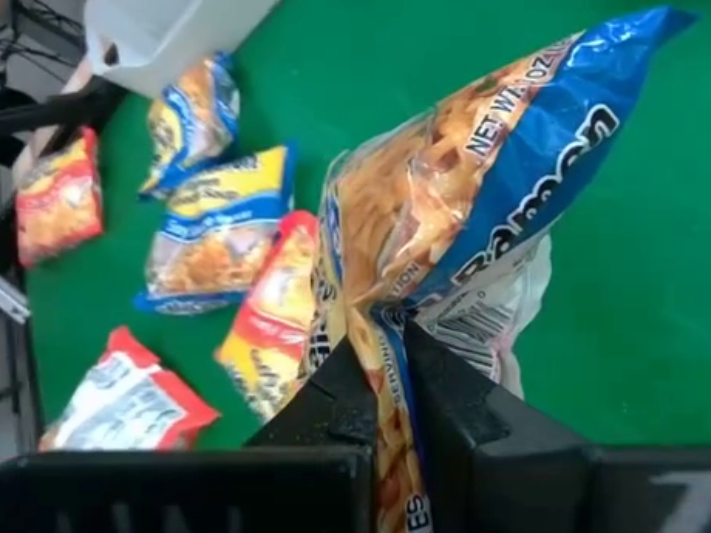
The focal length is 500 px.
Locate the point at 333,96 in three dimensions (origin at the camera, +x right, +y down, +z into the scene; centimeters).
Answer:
(-1.6, -12.3, 36.9)

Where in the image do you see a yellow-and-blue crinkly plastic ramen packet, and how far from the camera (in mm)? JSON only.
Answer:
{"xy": [475, 235], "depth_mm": 90}

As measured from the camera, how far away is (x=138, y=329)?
43.2 centimetres

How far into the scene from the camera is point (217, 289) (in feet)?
1.120

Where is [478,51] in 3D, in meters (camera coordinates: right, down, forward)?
(0.073, -0.128, 0.303)

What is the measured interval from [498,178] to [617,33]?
34 millimetres

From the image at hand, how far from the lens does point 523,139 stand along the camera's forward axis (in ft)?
0.291

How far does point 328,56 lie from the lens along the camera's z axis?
1.260 ft

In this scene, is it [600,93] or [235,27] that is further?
[235,27]

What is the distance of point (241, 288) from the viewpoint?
13.13 inches

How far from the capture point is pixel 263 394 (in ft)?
0.876

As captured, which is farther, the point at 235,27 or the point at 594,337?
the point at 235,27

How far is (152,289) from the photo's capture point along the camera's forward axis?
1.227 feet

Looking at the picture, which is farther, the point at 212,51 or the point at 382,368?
the point at 212,51

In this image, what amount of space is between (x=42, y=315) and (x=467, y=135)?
598 mm

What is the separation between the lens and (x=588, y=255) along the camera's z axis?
236 mm

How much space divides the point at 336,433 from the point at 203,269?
0.301 meters

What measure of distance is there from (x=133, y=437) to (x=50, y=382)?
0.238 meters
